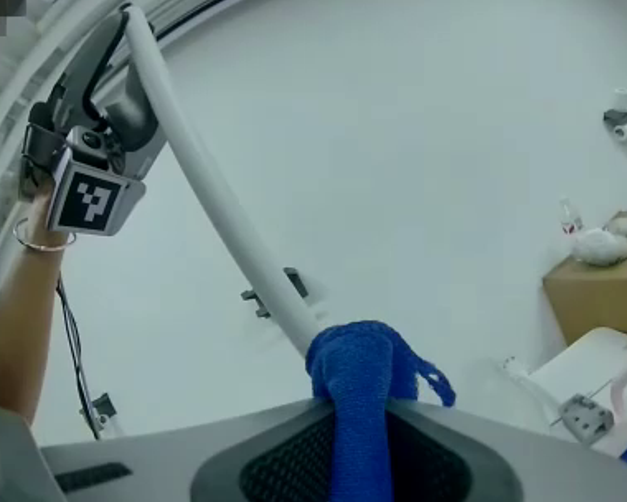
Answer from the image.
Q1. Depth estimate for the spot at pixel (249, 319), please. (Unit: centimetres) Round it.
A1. The depth is 85 cm.

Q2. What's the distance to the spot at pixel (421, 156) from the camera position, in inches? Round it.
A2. 32 in, roughly.

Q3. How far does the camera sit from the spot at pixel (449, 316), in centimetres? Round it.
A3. The spot at pixel (449, 316) sits about 70 cm away.

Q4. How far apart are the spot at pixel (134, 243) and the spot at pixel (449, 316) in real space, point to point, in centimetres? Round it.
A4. My estimate is 130 cm.

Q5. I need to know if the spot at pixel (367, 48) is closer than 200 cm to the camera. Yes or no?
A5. Yes

